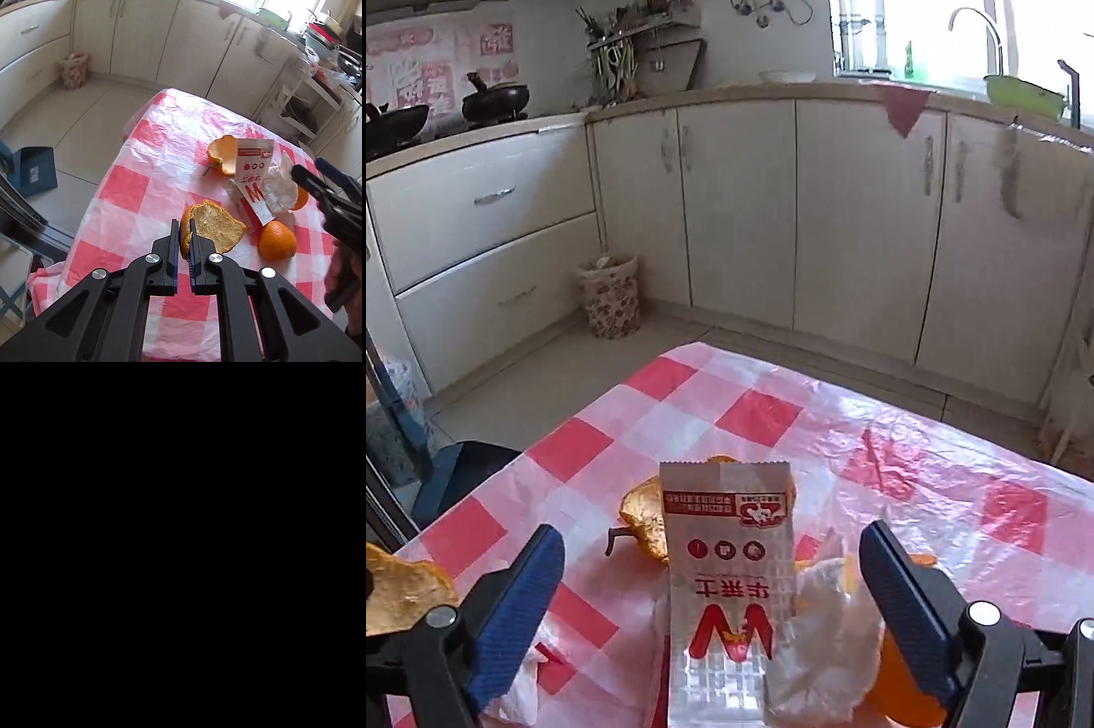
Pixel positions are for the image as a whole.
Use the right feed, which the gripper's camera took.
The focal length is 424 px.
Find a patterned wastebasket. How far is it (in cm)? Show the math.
Pixel: (611, 296)
Edges: (579, 299), (639, 295)
Size in the image = √((639 - 579)² + (299 - 295)²) = 60 px
Real size ≈ 19.8 cm
Distance from the camera = focal length · real size / size in the image = 424 · 19.8 / 60 = 139.9 cm
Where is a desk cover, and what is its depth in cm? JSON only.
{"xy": [953, 467], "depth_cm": 28.0}
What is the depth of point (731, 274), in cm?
121.3
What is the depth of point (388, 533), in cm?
49.9
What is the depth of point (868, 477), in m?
0.283
